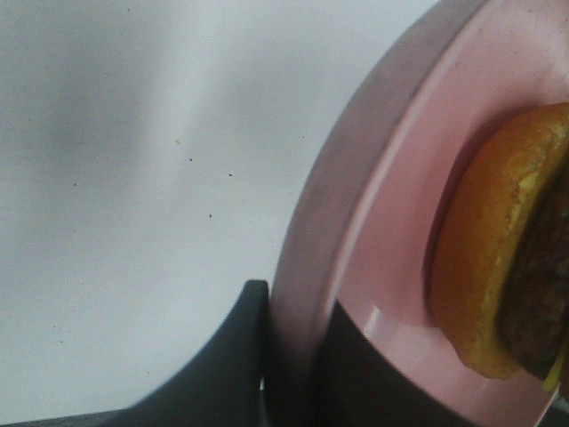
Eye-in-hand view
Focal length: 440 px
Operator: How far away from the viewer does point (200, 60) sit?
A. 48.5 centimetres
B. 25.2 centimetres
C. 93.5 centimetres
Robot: B. 25.2 centimetres
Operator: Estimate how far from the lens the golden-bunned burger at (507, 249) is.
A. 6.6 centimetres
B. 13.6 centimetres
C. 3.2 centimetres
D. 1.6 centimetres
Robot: B. 13.6 centimetres
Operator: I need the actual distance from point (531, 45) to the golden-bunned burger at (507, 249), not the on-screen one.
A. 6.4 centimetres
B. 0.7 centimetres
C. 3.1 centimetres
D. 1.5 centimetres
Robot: A. 6.4 centimetres
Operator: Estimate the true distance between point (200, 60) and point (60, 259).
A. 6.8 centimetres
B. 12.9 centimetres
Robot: B. 12.9 centimetres
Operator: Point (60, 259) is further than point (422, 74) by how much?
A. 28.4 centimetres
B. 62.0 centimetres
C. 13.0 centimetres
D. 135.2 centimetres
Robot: C. 13.0 centimetres
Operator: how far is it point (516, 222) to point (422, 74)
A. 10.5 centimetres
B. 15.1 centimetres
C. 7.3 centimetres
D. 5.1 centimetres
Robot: C. 7.3 centimetres
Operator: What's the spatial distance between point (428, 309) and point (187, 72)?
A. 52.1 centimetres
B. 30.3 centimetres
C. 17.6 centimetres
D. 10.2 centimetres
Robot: C. 17.6 centimetres
